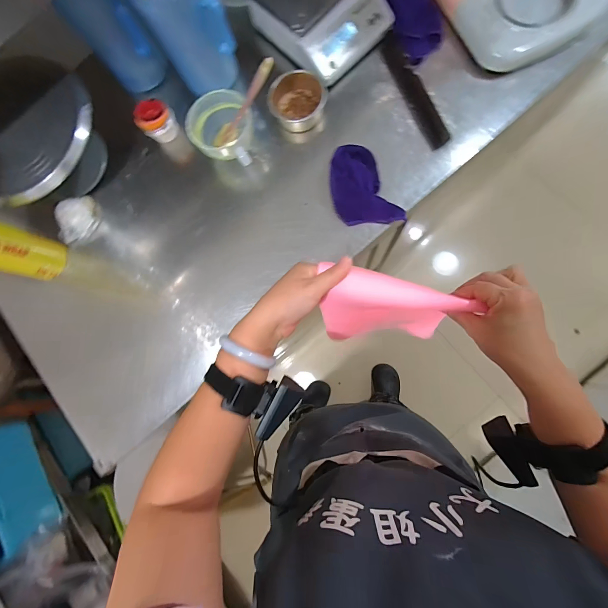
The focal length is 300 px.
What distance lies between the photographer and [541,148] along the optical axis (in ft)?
4.79

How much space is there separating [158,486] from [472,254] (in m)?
1.99

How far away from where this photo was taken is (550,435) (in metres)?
0.29

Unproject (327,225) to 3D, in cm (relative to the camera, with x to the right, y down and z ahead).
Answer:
(4.7, -15.7, 59.4)

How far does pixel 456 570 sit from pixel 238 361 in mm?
240

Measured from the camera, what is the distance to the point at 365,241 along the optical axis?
58.5cm

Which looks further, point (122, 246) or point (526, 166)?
point (526, 166)

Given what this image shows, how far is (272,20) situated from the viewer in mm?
609

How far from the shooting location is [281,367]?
4.400 feet

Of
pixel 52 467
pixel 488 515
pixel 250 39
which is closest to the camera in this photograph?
pixel 488 515

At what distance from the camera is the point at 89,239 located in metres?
0.67

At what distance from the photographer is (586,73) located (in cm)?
125.4

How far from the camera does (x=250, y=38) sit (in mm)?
718

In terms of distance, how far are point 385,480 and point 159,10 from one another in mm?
815

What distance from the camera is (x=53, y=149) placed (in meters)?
0.56

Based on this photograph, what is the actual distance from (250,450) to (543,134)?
200.6 centimetres

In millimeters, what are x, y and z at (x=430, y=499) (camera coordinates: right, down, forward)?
(119, 184, 278)

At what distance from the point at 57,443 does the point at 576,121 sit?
2.83 metres

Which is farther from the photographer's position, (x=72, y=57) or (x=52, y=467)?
(x=52, y=467)

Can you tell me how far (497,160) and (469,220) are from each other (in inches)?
12.99

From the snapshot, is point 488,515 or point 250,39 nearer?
point 488,515

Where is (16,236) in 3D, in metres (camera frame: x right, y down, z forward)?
(-0.562, -0.132, 0.580)

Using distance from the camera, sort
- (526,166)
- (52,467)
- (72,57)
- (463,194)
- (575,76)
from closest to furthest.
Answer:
(72,57), (52,467), (575,76), (526,166), (463,194)
